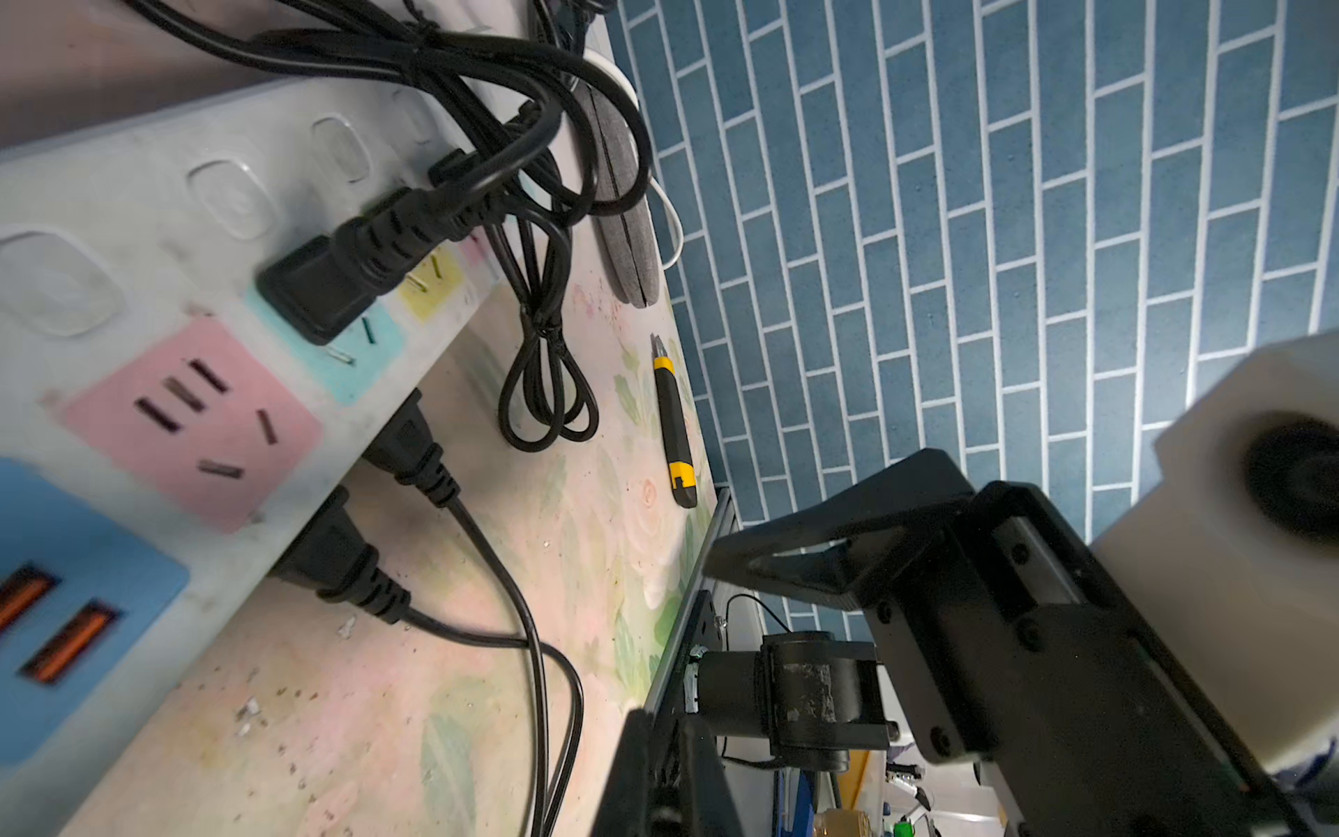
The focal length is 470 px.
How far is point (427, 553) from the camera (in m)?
0.18
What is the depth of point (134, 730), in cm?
8.4
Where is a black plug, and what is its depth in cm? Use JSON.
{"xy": [328, 562], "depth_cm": 12.9}
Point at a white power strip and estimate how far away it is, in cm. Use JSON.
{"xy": [188, 425], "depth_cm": 9.8}
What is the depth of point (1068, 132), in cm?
45.0
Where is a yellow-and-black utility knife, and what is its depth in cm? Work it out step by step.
Location: (667, 388)
Endpoints: (658, 337), (687, 508)
Size in the image = √((687 - 658)² + (508 - 337)²) = 173 px
True size ≈ 16.1 cm
Distance from the camera = focal length × true size / size in the image = 470 × 16.1 / 173 = 43.7 cm
